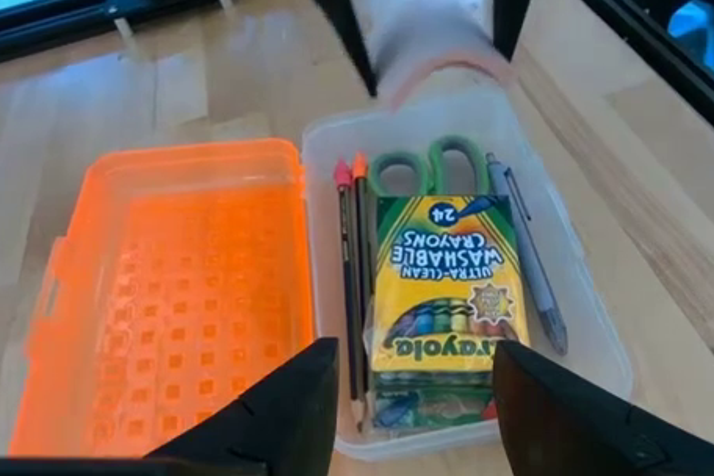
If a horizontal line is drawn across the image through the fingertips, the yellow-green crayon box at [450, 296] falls above it.
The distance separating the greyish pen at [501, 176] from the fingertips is 9.0 inches.
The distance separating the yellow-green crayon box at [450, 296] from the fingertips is 5.2 inches.
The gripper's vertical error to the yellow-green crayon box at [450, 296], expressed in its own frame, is 1.4 inches down.
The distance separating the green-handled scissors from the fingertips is 9.3 inches.
